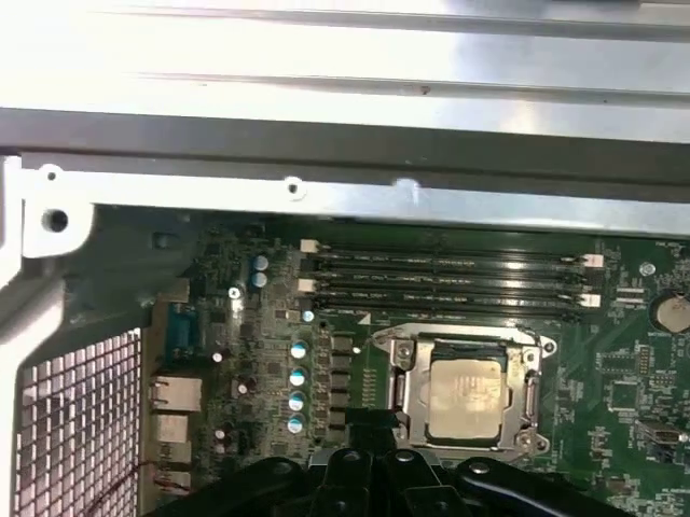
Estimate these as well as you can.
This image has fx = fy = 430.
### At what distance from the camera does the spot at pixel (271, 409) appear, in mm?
Depth: 242 millimetres.

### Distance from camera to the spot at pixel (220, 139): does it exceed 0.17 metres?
nope

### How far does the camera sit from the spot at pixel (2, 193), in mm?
Estimated at 86 millimetres.

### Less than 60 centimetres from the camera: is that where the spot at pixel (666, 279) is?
yep

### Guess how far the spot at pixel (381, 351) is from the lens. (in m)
I'd estimate 0.241 metres.

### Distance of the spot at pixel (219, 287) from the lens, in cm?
Its depth is about 24.1 centimetres.

